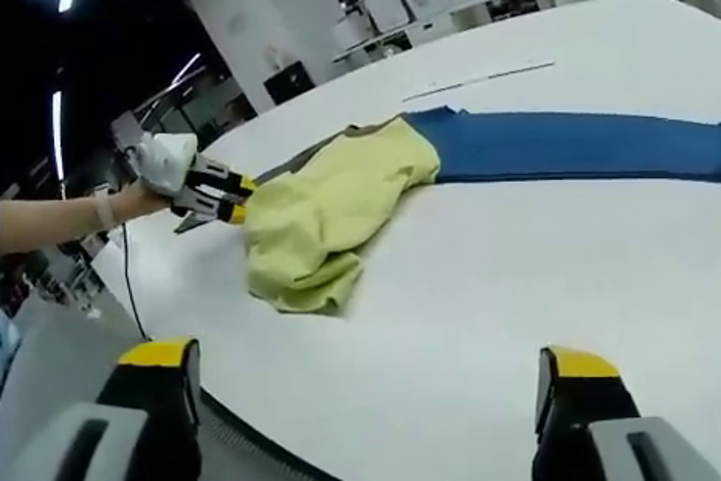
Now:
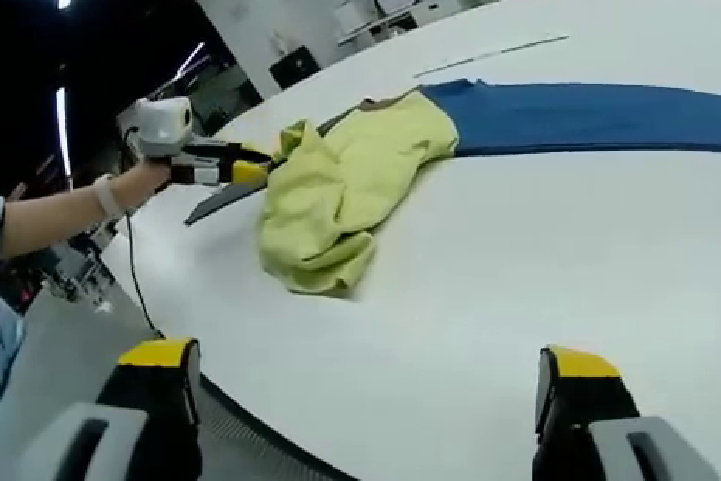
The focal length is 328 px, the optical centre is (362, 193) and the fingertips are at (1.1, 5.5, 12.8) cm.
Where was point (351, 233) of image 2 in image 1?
[337, 253]
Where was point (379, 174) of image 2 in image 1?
[363, 198]
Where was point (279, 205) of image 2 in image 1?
[267, 226]
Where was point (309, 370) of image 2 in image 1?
[298, 381]
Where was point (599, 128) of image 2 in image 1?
[574, 156]
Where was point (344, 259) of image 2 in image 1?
[334, 278]
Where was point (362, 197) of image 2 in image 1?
[346, 220]
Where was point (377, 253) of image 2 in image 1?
[364, 273]
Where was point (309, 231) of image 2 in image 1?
[297, 254]
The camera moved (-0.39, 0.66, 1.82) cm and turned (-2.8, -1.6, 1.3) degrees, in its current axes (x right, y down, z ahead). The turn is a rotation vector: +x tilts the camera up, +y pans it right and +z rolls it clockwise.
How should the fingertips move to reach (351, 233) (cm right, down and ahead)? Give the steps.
Match in image 1: (337, 253)
Lens distortion: small
Without the rotation = (337, 253) rotated by (2.8, 1.6, -1.3) degrees = (348, 237)
Disparity in y = 237 - 233 = 4 px, too small to triangulate
Depth ~ 26.7 cm
Right of the camera = (x - centre x) * depth / focal length = (351 - 362) * 26.7 / 328 = -0.9 cm
Down from the camera = (y - centre y) * depth / focal length = (233 - 193) * 26.7 / 328 = 3.3 cm
Offset = (right, down, depth) - fingertips = (-0.9, 3.3, 26.7) - (1.1, 5.5, 12.8) = (-2.0, -2.2, 13.9) cm
Is that point where the fingertips would close? no
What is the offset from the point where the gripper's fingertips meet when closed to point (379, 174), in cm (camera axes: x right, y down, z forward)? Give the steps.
Match in image 1: (363, 198)
Lens distortion: small
Without the rotation = (363, 198) rotated by (2.8, 1.6, -1.3) degrees = (372, 182)
Disparity in y = 182 - 174 = 8 px, too small to triangulate
Depth ~ 31.0 cm
Right of the camera = (x - centre x) * depth / focal length = (379 - 362) * 31.0 / 328 = 1.6 cm
Down from the camera = (y - centre y) * depth / focal length = (174 - 193) * 31.0 / 328 = -1.8 cm
Offset = (right, down, depth) - fingertips = (1.6, -1.8, 31.0) - (1.1, 5.5, 12.8) = (0.5, -7.3, 18.2) cm
Is that point where the fingertips would close? no
